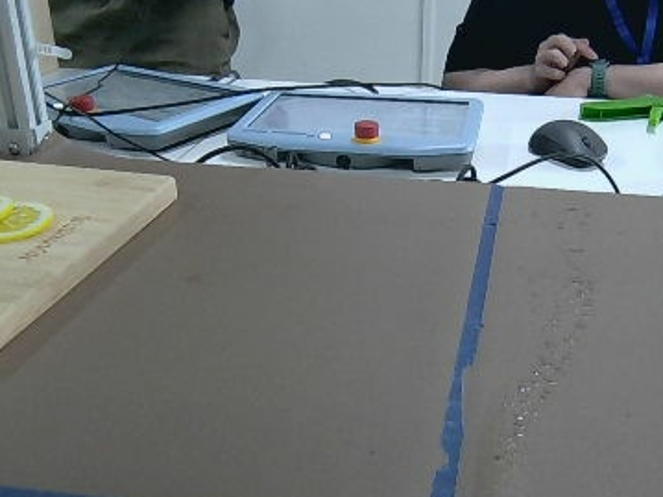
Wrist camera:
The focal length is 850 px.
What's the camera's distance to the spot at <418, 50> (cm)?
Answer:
roughly 253.3 centimeters
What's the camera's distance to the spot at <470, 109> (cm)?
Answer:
roughly 111.9 centimeters
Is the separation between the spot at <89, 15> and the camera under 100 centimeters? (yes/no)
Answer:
no
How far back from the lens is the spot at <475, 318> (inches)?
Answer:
roughly 18.9 inches
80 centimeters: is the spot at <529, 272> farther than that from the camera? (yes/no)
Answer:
no
